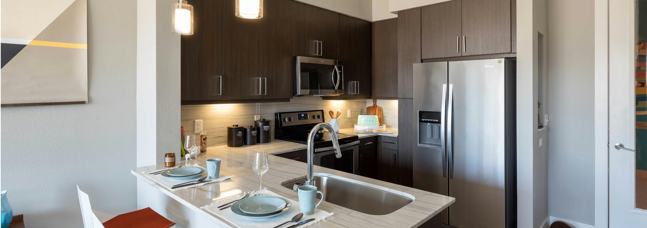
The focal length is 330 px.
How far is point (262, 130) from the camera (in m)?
3.104
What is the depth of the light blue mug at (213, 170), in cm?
172.3
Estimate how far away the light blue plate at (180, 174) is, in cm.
169.2
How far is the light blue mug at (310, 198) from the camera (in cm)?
123.1
